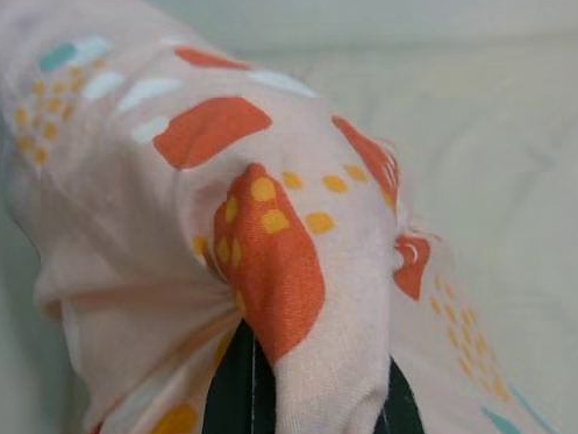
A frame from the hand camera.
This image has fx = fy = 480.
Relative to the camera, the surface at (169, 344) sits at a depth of 140 mm.
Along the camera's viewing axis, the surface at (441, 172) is 596 mm out.
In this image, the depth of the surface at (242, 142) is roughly 109 mm.
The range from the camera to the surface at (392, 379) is 72 mm.
